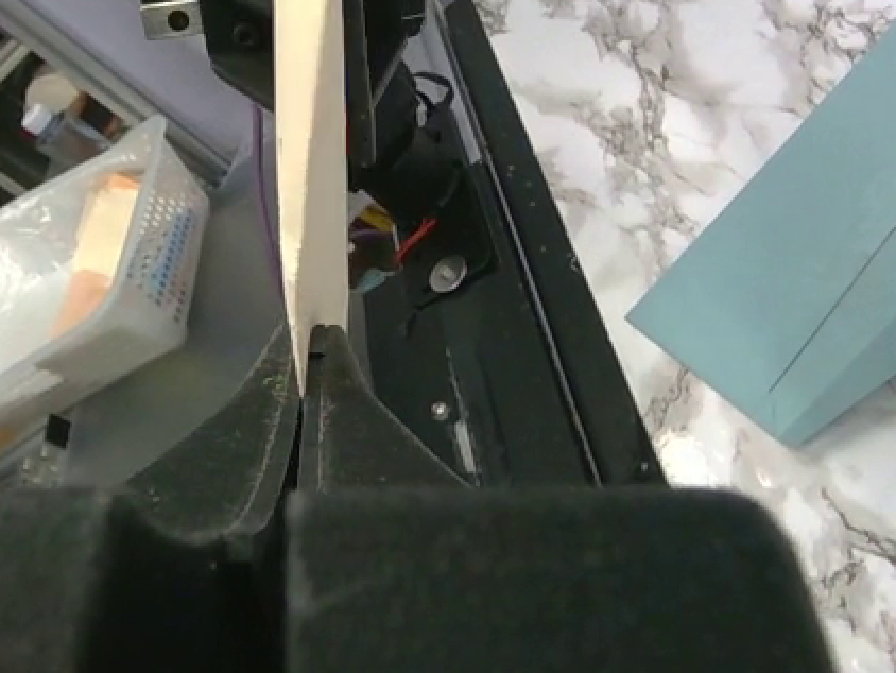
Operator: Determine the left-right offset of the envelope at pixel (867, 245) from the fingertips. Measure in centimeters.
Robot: 25.5cm right
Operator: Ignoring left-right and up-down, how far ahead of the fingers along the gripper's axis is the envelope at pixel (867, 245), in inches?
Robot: 6.5in
